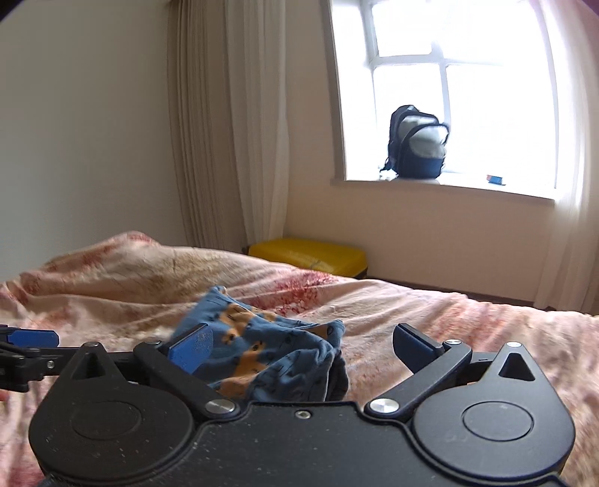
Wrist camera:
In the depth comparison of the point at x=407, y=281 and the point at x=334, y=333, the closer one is the point at x=334, y=333.
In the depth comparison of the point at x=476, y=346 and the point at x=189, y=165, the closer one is the point at x=476, y=346.
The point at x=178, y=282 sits 0.46 metres from the camera.
